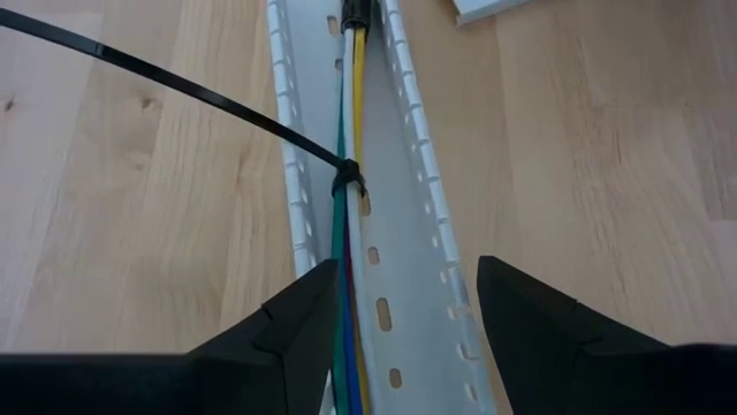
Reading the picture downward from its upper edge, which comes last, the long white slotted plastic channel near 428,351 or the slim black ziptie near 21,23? the long white slotted plastic channel
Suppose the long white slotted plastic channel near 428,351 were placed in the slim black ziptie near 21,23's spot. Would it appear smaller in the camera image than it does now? no
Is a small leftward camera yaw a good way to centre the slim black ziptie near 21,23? yes
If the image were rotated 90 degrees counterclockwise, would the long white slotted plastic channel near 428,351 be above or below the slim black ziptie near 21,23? above
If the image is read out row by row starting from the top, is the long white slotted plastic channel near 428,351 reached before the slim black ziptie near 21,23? no
